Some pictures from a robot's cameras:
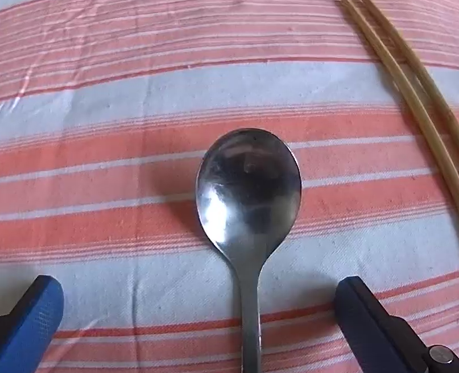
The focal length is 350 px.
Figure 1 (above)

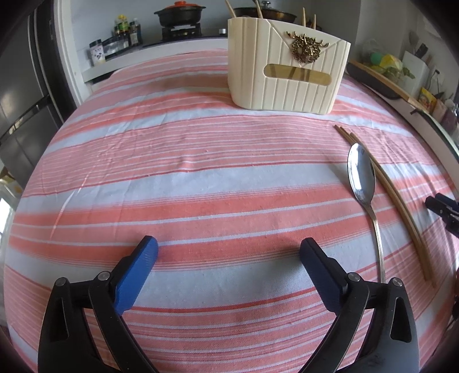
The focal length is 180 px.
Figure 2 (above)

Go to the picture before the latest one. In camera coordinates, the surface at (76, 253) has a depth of 0.11m.
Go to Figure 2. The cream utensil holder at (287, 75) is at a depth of 0.17m.
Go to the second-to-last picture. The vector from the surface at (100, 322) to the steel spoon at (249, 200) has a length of 0.06m.
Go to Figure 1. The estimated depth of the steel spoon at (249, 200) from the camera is 0.11m.
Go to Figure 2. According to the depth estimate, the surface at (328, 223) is 0.12m from the camera.
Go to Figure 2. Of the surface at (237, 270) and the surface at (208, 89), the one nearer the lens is the surface at (237, 270).
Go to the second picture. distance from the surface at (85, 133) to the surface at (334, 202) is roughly 0.32m
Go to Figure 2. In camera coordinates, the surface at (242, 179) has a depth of 0.14m.
